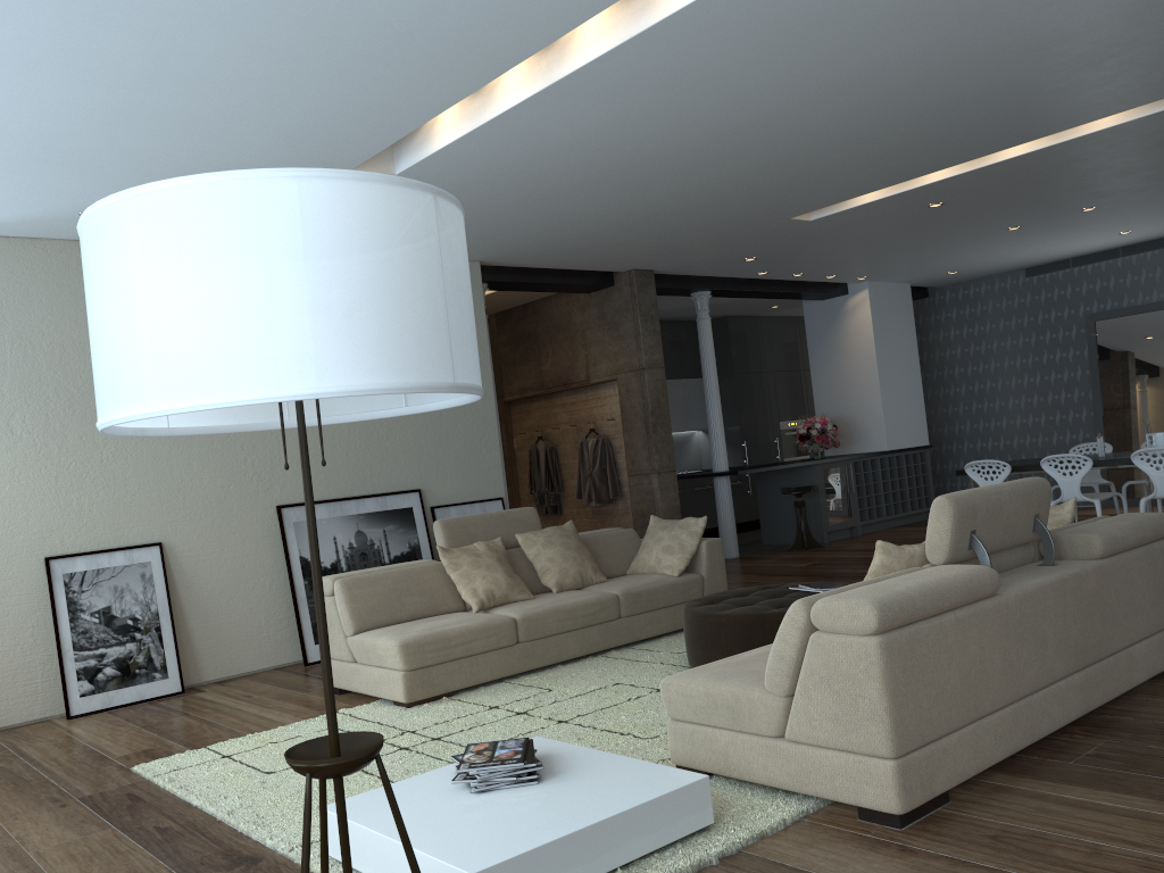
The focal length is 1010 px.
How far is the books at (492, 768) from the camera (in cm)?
341.8
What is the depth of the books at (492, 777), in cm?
341.7
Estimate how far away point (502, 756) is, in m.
3.415
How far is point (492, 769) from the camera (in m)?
3.413
